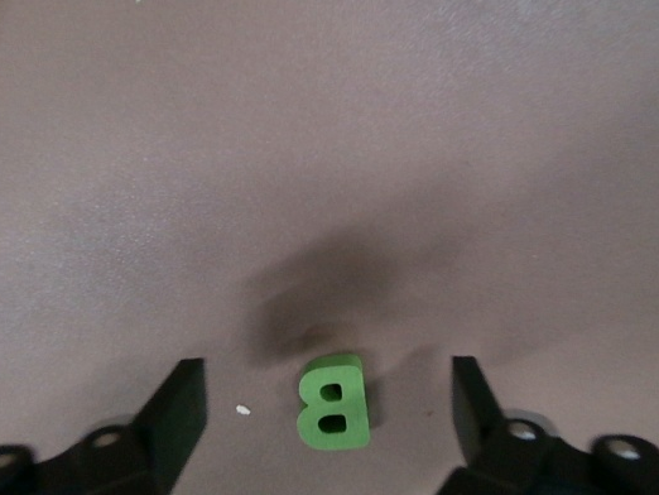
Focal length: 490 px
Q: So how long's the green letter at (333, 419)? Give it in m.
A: 0.033m
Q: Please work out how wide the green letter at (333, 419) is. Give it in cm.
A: 2.1cm
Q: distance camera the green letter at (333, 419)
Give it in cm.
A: 17.4cm
